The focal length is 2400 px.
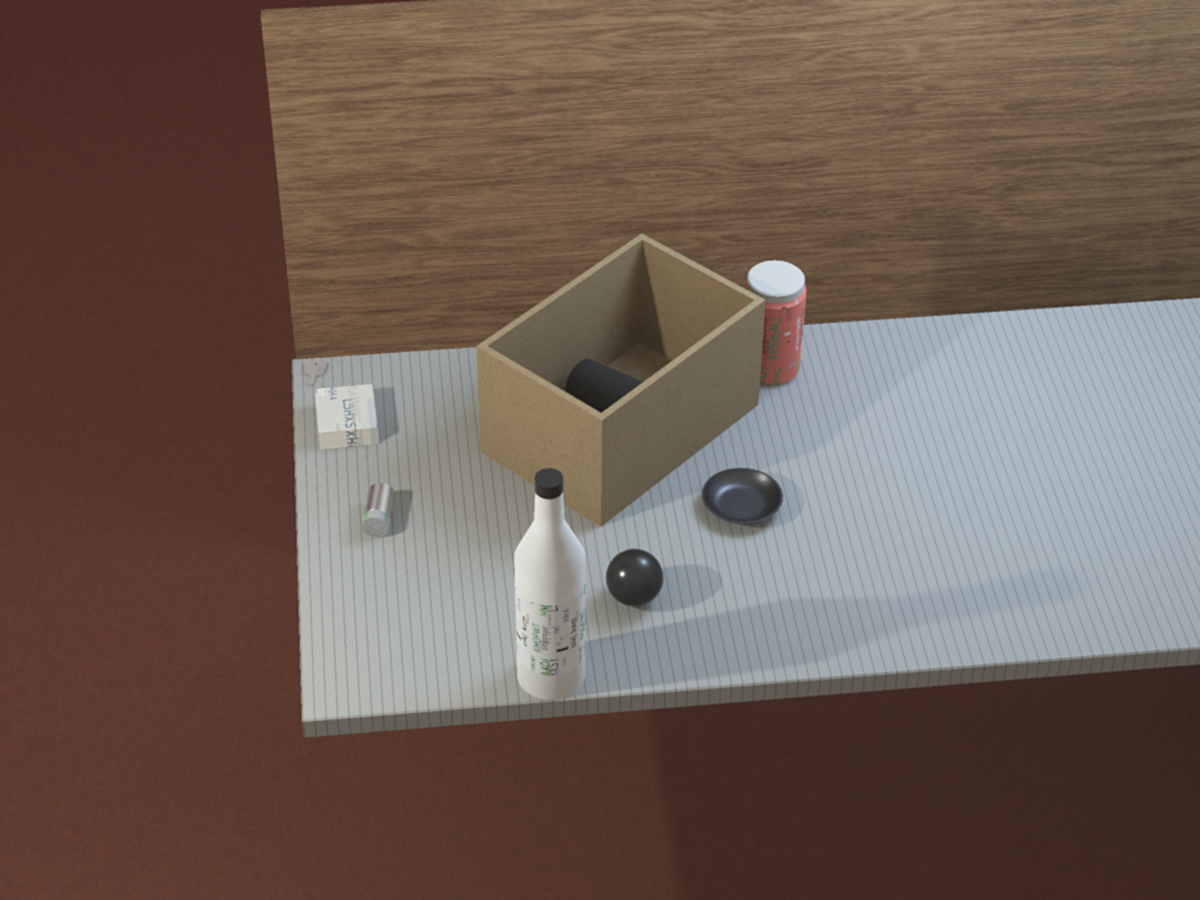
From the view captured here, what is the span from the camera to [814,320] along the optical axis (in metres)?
3.61

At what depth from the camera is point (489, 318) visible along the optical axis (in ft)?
11.61

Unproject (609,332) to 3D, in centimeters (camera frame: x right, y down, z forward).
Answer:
(1.2, -15.0, 306.0)

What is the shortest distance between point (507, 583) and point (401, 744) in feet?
2.66

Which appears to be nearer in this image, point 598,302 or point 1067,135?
point 598,302

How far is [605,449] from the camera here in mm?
2799

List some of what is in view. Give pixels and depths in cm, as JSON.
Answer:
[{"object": "ball", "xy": [634, 577], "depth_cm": 273.3}, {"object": "key", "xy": [314, 370], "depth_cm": 308.3}]

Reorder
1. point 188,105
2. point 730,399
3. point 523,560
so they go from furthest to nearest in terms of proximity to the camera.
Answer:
point 188,105 → point 730,399 → point 523,560

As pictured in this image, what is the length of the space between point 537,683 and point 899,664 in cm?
41.2

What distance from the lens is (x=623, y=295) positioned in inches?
119.88

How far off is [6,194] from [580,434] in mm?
2119

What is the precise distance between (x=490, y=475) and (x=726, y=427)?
0.30m

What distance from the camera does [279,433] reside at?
405.4 centimetres

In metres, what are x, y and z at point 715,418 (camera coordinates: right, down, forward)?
(0.143, -0.039, 2.972)

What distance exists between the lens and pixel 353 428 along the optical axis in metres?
2.96

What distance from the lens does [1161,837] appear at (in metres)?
3.42

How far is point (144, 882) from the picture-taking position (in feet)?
11.00
